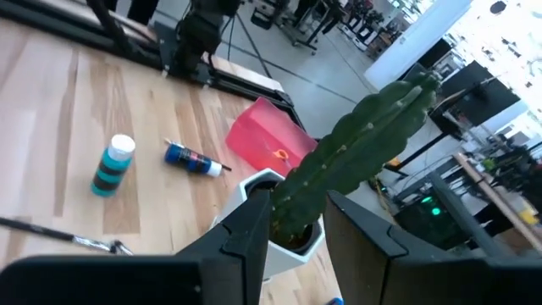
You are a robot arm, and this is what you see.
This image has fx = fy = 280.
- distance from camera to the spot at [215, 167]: 51.4 centimeters
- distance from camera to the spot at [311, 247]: 36.0 centimeters
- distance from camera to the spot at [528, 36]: 394.4 centimeters
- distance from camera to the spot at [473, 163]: 269.6 centimeters
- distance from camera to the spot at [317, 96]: 385.3 centimeters
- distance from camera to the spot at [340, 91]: 460.3 centimeters
